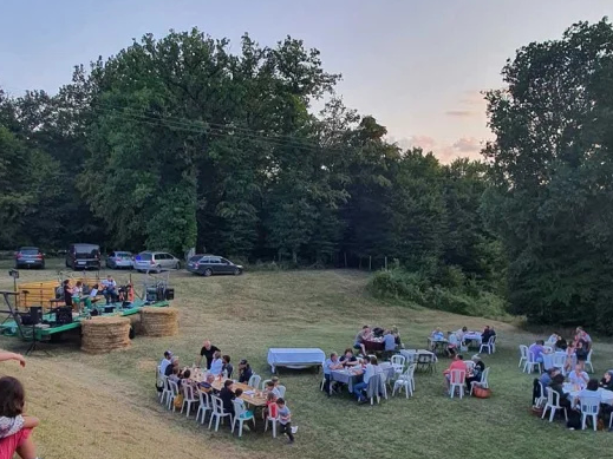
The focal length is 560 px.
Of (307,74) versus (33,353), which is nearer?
(33,353)

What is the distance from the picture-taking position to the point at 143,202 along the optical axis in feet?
131

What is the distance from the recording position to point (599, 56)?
81.1 feet

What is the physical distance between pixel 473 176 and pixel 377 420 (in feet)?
145

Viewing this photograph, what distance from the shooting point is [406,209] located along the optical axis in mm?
44165

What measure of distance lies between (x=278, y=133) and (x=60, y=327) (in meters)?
29.8

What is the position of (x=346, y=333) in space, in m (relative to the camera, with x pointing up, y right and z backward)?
(-4.36, 1.68, -23.36)

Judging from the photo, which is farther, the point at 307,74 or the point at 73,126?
the point at 73,126

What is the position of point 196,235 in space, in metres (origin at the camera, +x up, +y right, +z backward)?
(-0.44, -7.94, -40.98)

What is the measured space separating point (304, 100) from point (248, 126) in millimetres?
5492

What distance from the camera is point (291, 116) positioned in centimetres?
4524

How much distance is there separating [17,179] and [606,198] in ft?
155

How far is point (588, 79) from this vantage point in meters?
24.7

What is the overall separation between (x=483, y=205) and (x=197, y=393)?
19329 millimetres

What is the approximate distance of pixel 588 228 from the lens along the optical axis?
24.0 metres

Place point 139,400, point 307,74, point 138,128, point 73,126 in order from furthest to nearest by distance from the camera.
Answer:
1. point 73,126
2. point 307,74
3. point 138,128
4. point 139,400

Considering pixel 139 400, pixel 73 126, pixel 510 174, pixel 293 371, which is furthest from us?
pixel 73 126

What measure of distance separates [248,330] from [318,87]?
96.0 feet

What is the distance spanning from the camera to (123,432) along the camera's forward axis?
9.24 meters

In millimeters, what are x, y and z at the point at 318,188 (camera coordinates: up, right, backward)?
(3168, 919, -43327)

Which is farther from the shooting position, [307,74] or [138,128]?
[307,74]

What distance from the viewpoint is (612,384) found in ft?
40.1

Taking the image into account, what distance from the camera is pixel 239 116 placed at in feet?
142
